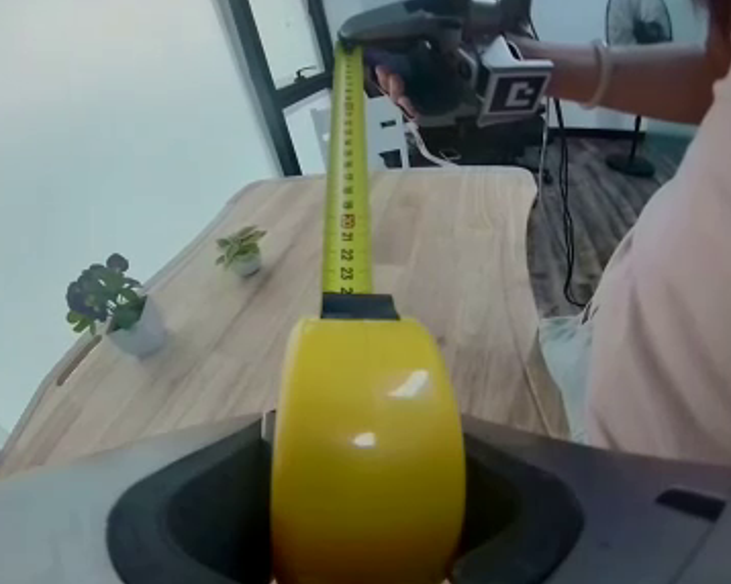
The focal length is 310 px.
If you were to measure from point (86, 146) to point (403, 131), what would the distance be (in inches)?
44.90

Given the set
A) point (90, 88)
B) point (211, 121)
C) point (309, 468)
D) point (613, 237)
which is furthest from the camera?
point (613, 237)

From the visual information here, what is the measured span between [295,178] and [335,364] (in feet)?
2.775

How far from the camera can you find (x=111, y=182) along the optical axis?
727 mm

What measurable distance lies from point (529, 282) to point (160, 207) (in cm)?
111.7

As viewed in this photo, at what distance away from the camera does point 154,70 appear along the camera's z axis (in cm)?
76.7

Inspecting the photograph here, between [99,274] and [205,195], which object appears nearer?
[99,274]

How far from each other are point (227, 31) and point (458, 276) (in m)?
1.473

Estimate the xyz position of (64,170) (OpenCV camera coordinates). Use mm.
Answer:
(-827, -324, 581)

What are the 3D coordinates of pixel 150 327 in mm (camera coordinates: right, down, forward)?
(-313, 58, 389)

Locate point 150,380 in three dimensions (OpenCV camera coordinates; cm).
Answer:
(-29.9, 13.1, 36.8)

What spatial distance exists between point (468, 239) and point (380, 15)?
13.64 inches

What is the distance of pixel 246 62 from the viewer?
112.1cm

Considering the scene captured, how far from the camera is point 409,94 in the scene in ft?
0.828

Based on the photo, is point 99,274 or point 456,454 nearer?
point 456,454

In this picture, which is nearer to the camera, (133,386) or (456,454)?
(456,454)

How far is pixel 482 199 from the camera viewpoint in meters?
0.563

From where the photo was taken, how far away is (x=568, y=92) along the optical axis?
0.770 feet

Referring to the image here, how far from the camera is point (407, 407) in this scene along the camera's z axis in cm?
7.5

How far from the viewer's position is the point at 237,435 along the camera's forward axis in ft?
0.252

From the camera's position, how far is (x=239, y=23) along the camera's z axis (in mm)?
998

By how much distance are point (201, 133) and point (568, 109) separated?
3.069 meters

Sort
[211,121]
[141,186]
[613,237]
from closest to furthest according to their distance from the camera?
[141,186] → [211,121] → [613,237]
